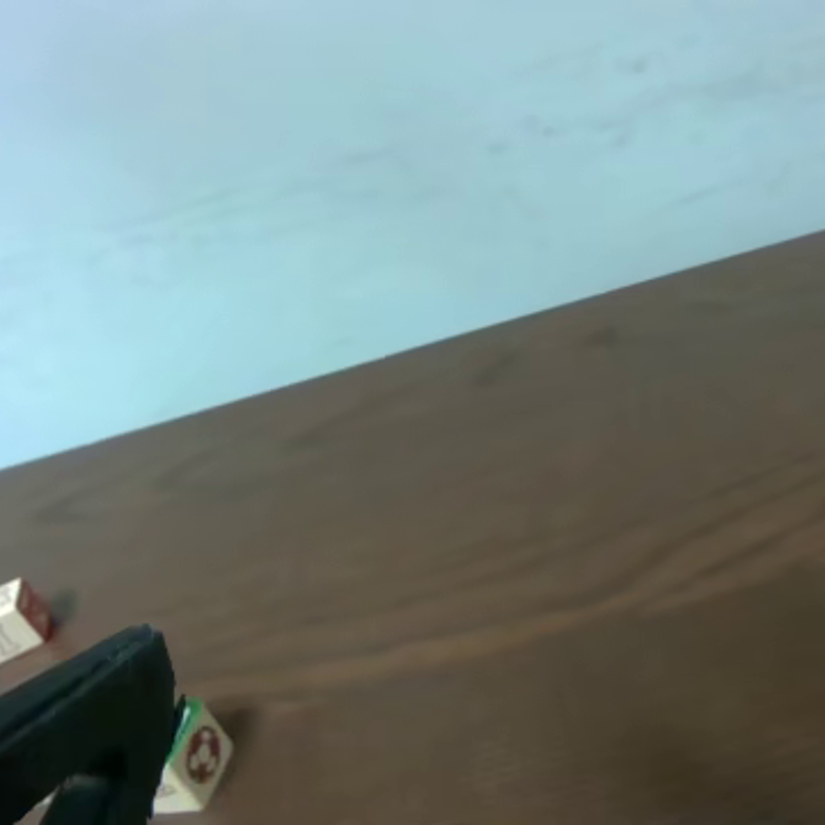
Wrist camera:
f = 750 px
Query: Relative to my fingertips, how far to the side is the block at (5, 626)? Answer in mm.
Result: Left 280 millimetres
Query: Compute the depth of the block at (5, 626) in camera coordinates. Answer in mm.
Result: About 396 millimetres
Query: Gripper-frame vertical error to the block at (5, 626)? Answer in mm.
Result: Down 199 millimetres
